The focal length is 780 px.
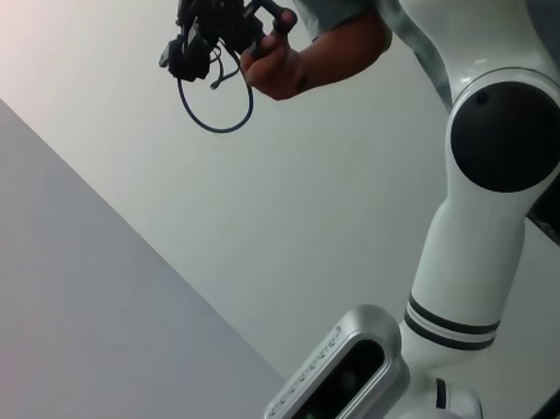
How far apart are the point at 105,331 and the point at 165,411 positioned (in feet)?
0.359

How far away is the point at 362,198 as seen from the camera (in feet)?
8.883

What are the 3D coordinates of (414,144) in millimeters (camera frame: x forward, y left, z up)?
(2694, -466, 223)

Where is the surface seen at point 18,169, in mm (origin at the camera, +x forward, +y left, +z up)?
(860, 287, 44)

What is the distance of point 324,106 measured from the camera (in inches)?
106.60

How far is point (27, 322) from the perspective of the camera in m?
0.840

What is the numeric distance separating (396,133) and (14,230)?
1.992 m

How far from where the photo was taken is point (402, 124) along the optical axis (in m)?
2.695

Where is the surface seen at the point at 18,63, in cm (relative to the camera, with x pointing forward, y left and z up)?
(277.7, 92.2, 51.7)

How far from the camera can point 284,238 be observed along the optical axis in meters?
2.723

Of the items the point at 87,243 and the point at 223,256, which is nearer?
the point at 87,243

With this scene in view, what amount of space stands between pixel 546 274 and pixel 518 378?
1.333 ft

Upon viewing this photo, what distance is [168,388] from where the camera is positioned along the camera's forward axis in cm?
85.3

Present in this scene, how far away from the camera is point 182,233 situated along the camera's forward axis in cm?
274.8

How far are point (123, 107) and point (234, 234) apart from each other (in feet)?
1.935

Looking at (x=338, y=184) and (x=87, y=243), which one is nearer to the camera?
(x=87, y=243)

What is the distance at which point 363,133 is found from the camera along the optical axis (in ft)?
8.870

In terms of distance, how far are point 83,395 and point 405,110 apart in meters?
2.036

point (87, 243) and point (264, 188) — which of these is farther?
point (264, 188)

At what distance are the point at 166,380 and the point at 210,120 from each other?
2041 millimetres

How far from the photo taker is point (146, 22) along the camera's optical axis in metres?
2.725
